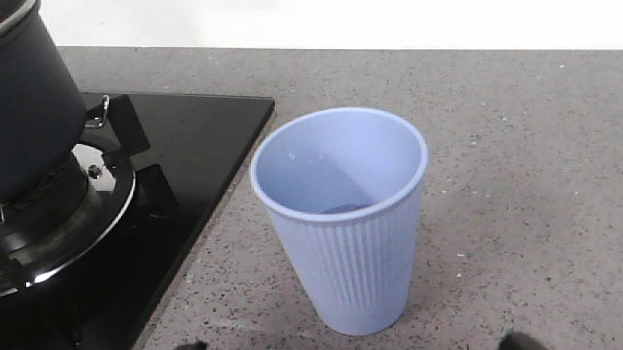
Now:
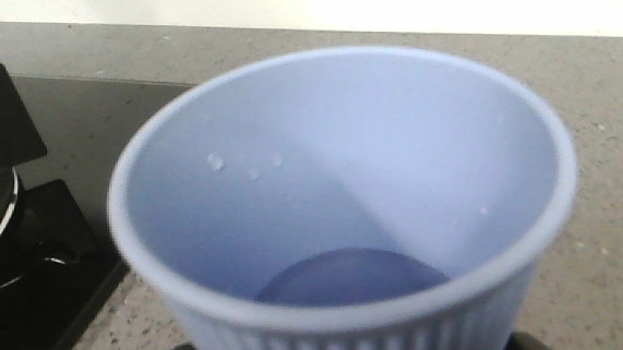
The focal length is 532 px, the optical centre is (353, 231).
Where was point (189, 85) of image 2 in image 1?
[232, 96]
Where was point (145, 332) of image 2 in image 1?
[226, 247]
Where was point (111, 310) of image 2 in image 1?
[204, 237]
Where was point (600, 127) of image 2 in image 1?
[503, 117]
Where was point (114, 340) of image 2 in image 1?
[208, 252]
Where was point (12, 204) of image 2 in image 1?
[135, 179]
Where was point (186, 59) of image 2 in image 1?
[226, 75]
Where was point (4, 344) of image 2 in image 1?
[150, 254]
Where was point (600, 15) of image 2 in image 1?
[519, 34]
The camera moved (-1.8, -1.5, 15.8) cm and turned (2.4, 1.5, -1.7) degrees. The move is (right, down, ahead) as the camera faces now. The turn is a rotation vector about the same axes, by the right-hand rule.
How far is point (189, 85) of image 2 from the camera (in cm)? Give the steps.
Same point in image 1: (232, 96)
Lens distortion: small
With the camera's turn undone = (232, 96) rotated by (-2.4, -1.5, 1.7) degrees = (222, 115)
Disparity in x = 222 - 189 = 33 px
Pixels from centre = 222 - 353 = -131 px
Depth = (focal length * move right - pixels from centre * move ahead) / disparity = (532 * (-1.8) - (-131) * 15.8) / 33 = (-957.6 - (-2069.8)) / 33 = 1112.2 / 33 = 33.7 cm
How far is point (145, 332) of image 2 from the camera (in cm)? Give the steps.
Same point in image 1: (226, 247)
Lens distortion: small
With the camera's turn undone = (226, 247) rotated by (-2.4, -1.5, 1.7) degrees = (210, 266)
Disparity in y = 266 - 332 = -66 px
Pixels from centre = 266 - 231 = 35 px
Depth = (focal length * move down - pixels from centre * move ahead) / disparity = (532 * (-1.5) - 35 * 15.8) / (-66) = (-798 - 553) / (-66) = -1351 / (-66) = 20.5 cm
